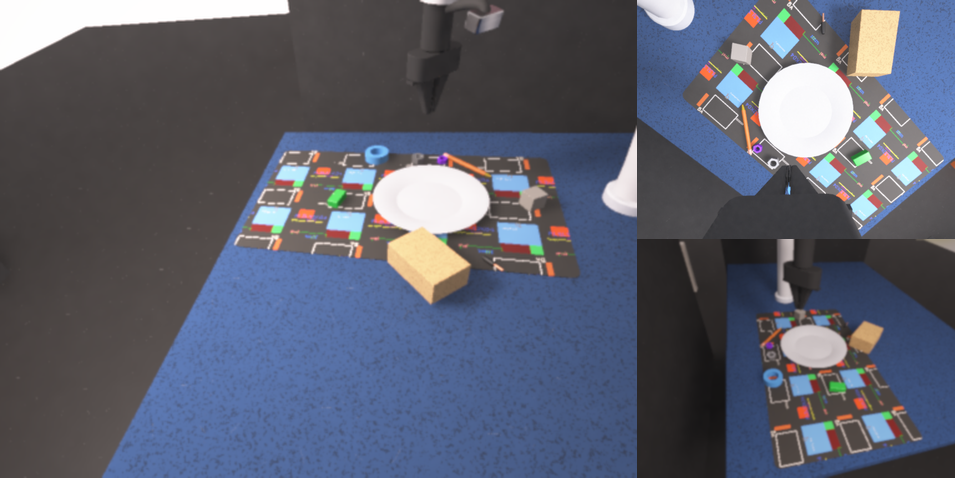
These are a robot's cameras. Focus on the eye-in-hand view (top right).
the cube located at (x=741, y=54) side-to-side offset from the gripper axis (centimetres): left 10.1
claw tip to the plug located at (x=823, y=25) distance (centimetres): 29.4
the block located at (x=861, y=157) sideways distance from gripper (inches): right 6.8
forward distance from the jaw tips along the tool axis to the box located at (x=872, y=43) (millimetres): 113
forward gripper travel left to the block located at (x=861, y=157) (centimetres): 14.6
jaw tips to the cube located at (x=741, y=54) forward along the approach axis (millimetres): 125
